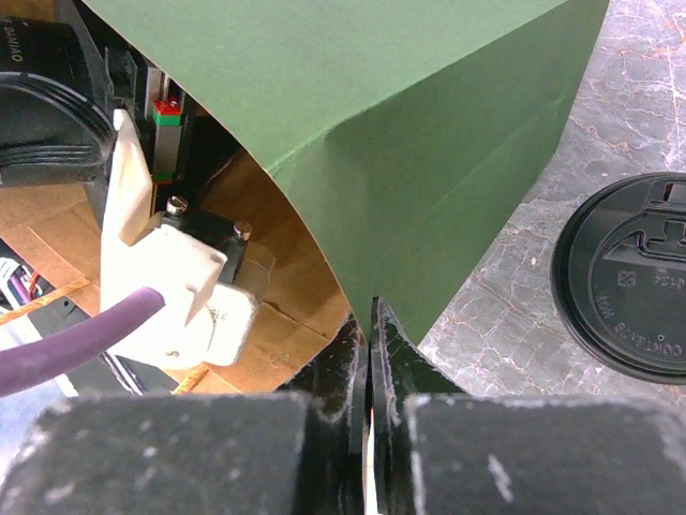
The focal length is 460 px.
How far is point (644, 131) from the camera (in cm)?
30.7
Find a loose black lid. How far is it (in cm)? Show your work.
Pixel: (674, 279)
Edges: (674, 173), (674, 383)
Apparent size = 383 - 173 = 210 px
True size: about 8.5 cm
Distance from the camera = focal length * true size / apparent size = 460 * 8.5 / 210 = 18.6 cm
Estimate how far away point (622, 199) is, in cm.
19.3
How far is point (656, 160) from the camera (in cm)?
30.1
